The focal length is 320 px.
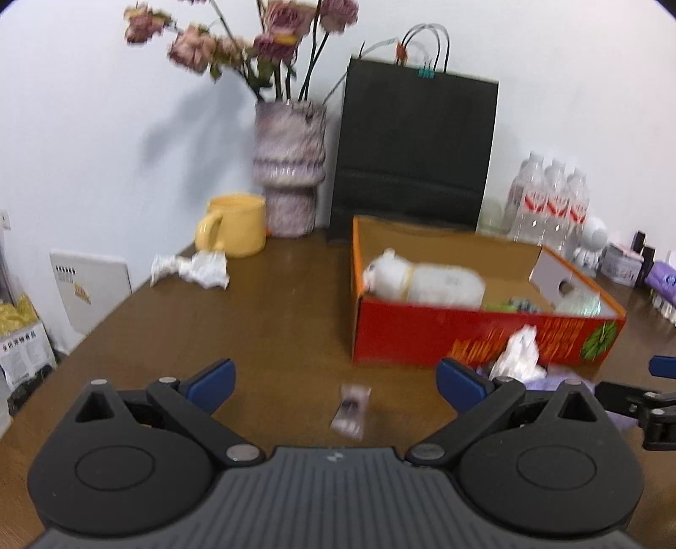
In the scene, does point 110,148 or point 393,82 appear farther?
point 110,148

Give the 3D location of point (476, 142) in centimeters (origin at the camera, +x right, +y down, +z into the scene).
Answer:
(23.1, -23.4, 44.9)

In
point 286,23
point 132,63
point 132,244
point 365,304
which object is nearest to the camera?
point 365,304

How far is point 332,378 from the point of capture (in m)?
0.268

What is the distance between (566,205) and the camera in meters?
0.531

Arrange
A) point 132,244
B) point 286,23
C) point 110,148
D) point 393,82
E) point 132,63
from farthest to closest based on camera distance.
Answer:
point 132,244 > point 110,148 > point 132,63 > point 393,82 > point 286,23

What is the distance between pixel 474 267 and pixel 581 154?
436 mm

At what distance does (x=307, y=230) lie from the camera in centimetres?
58.2

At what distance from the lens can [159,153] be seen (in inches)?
24.04

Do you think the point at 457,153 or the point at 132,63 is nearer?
the point at 457,153

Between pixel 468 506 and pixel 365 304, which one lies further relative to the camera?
pixel 365 304

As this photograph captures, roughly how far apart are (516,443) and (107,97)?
3.108ft

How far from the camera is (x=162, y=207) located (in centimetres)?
67.2

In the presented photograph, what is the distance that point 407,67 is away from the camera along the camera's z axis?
1.386 feet

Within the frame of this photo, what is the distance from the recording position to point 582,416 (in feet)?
0.215

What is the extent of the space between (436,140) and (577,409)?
1.601ft

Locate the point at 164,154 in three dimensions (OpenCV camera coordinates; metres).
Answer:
(-0.400, -0.300, 0.612)

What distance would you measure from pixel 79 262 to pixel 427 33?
1.124 meters

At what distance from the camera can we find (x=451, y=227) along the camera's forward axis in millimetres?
521

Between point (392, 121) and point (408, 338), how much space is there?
0.367 meters

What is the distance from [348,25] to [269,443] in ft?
1.704

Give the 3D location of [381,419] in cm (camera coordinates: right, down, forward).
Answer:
(3.5, 10.5, 22.9)

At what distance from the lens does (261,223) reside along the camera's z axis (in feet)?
1.584
